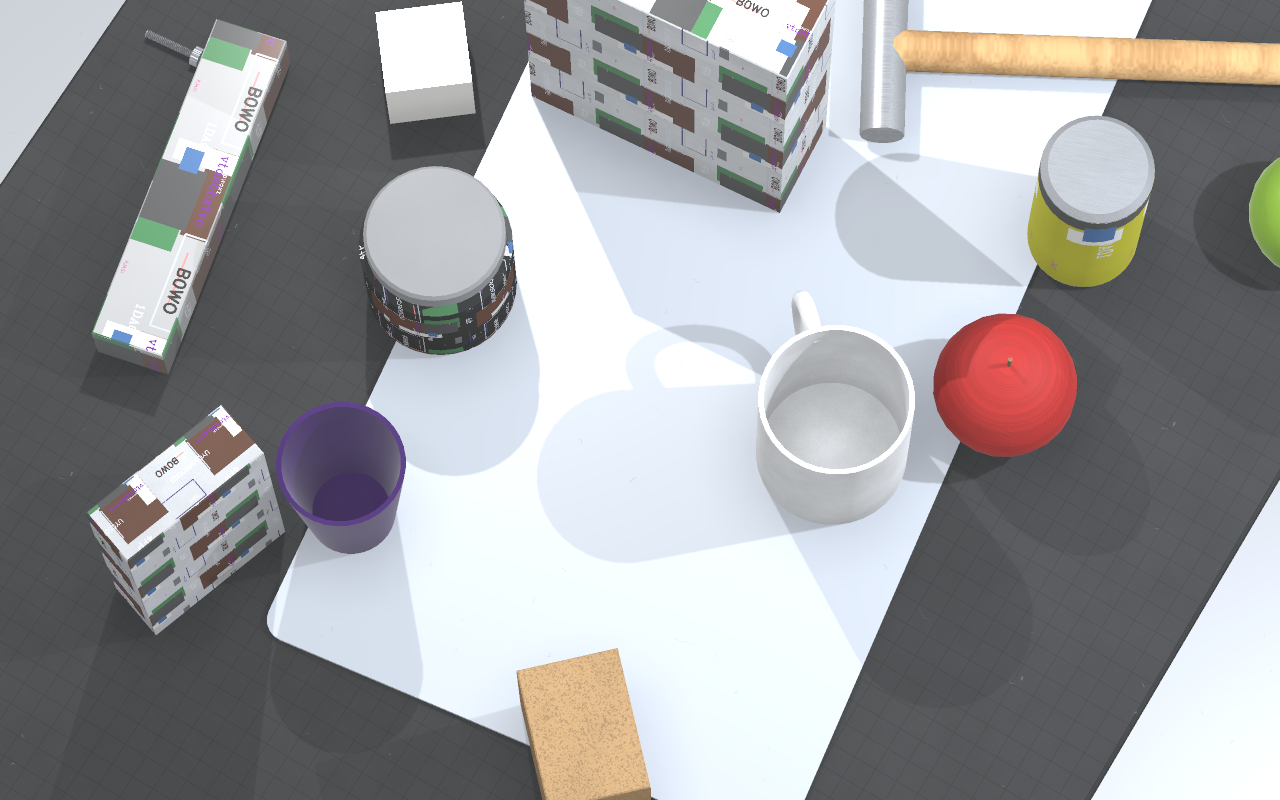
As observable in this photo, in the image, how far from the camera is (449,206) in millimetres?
2892

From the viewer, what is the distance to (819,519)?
2.93m

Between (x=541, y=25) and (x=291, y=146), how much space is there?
7.99 inches

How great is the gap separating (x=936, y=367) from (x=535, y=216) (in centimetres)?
26.5

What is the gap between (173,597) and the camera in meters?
2.88

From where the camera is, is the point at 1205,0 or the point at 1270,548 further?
the point at 1270,548

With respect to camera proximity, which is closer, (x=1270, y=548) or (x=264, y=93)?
(x=264, y=93)

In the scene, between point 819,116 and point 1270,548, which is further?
point 1270,548

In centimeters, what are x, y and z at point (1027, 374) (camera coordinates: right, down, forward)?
(22.4, -1.5, 288.1)

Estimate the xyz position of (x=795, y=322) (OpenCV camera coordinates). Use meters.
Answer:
(0.091, -0.046, 2.930)

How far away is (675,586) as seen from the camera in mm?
2924

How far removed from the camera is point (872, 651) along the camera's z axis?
2.91m

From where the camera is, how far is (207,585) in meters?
2.91

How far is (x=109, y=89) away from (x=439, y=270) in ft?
0.90

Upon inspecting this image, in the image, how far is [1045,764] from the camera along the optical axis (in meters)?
2.89

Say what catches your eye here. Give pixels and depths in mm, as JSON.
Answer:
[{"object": "bolt", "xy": [178, 47], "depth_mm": 3023}, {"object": "jar", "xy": [438, 260], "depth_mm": 2882}]

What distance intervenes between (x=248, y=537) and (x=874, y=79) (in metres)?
0.47

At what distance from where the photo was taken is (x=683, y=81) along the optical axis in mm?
2865
